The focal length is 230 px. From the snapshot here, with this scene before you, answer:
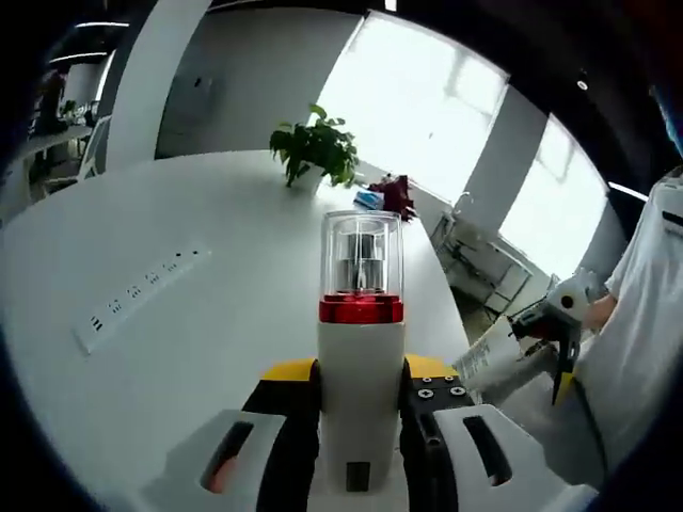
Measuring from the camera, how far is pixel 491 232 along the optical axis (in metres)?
2.222

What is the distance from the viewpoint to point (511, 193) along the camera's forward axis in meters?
1.999

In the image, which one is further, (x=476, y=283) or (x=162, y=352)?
(x=476, y=283)

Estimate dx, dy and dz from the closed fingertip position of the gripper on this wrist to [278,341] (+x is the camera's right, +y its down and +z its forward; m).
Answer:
(-0.092, 0.068, 0.162)

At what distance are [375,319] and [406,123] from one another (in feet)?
8.086

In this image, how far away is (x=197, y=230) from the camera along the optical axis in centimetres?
40.3

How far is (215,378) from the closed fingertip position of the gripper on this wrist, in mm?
189

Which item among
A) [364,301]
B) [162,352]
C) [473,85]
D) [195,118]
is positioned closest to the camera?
[364,301]

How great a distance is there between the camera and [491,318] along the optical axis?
2382 millimetres

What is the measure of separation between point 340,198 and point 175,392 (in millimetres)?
980

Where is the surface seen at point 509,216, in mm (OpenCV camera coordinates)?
(1952, -476, 2157)

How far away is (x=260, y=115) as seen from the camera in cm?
205.9

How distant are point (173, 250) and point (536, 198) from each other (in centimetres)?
321.0

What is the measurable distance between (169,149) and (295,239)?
10.615ft

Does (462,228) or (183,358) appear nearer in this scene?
(183,358)

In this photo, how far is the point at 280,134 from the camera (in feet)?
2.480

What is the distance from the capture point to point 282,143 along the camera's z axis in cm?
78.4

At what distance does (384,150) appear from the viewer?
2184mm

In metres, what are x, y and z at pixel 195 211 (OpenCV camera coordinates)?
(-0.367, -0.108, 0.456)

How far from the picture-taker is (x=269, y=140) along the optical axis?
2.195 metres

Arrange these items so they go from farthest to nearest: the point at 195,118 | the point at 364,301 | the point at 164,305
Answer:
the point at 195,118
the point at 164,305
the point at 364,301

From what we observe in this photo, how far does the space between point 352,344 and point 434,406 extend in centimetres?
4.1

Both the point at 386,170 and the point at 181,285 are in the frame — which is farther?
the point at 386,170

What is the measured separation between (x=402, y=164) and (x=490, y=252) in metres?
1.395

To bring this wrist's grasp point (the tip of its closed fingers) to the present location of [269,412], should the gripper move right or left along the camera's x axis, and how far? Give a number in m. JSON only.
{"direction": "left", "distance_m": 0.024}

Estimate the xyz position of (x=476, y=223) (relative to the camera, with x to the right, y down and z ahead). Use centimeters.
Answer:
(146.0, -36.3, 221.8)

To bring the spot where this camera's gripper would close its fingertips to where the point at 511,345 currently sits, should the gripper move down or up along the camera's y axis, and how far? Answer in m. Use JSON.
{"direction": "down", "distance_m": 0.025}
